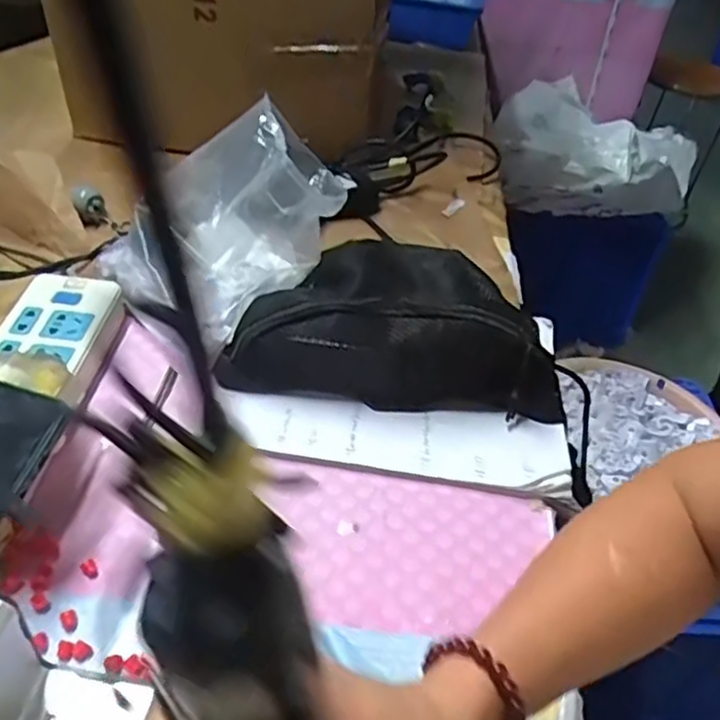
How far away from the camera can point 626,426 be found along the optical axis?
3.277ft

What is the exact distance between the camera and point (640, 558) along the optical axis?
0.33 meters

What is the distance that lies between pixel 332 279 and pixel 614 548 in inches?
13.71

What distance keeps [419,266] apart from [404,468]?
0.588 ft

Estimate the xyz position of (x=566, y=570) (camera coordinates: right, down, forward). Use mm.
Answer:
(97, 99, 329)

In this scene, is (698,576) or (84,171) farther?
(84,171)

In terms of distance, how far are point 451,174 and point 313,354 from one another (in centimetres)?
44.0

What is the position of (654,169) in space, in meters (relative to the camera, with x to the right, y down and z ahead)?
(0.666, -0.431, 1.581)

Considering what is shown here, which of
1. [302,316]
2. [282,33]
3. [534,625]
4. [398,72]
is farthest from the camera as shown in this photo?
[398,72]

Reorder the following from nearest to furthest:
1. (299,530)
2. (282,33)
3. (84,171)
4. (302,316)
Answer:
(299,530), (302,316), (282,33), (84,171)

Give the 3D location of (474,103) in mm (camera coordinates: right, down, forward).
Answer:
(203, -453, 1238)

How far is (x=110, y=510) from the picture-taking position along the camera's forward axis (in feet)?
1.63

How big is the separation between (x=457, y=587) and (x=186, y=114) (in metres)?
0.72

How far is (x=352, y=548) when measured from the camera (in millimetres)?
480

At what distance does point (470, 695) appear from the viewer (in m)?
0.28

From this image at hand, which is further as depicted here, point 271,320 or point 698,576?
point 271,320

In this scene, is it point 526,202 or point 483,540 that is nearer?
point 483,540

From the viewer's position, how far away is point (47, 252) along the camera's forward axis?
71.8 centimetres

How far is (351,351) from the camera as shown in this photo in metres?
0.56

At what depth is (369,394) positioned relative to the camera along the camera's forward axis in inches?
22.63

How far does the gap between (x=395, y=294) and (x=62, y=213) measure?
1.279 feet

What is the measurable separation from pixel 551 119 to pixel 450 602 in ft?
5.70

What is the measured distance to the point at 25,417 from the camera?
43.3 cm
